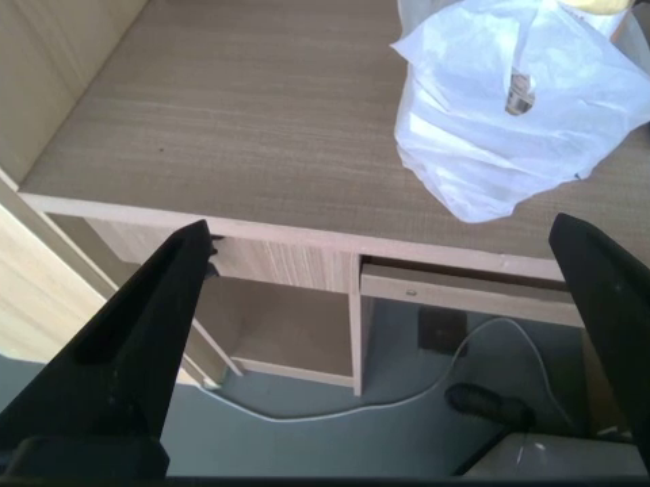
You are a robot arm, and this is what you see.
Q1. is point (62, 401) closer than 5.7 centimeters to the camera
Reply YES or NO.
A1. NO

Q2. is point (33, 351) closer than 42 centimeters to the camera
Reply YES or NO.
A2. NO

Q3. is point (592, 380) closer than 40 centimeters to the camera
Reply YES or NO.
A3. NO

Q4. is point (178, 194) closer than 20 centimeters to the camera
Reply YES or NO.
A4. NO

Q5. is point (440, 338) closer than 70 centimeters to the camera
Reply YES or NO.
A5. NO

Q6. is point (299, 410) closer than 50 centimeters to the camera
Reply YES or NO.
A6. NO

